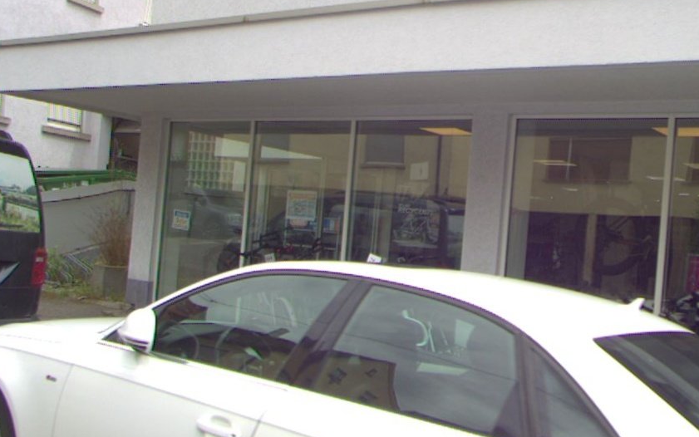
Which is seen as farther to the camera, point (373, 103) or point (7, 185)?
point (373, 103)

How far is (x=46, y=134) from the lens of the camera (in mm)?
19919

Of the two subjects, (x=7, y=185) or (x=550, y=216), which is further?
(x=550, y=216)

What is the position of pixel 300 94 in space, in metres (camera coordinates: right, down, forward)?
(-0.42, -1.10, 7.73)

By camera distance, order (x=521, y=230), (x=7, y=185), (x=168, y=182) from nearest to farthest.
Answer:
(x=7, y=185), (x=521, y=230), (x=168, y=182)

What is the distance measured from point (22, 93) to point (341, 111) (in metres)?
3.60

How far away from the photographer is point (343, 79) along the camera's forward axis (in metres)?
6.52

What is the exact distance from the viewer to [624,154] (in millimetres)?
10869

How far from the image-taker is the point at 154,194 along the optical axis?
1027 centimetres

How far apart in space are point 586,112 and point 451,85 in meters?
1.18

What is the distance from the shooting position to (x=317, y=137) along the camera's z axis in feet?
39.9

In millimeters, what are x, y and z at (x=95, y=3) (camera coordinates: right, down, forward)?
(-6006, -4988, 21075)

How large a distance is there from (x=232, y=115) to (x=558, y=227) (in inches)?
497

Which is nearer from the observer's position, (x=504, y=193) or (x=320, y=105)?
(x=504, y=193)

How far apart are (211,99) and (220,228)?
7.91 m

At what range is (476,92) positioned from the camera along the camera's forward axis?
6728mm

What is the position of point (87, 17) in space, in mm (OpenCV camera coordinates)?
(-6111, -4615, 20827)

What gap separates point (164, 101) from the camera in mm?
9307

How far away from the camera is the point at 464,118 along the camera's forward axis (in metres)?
7.52

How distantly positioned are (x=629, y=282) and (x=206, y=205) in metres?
8.08

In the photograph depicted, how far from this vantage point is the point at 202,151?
61.6ft

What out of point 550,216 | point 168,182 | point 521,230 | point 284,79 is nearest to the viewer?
point 284,79

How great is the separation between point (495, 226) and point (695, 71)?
255 cm
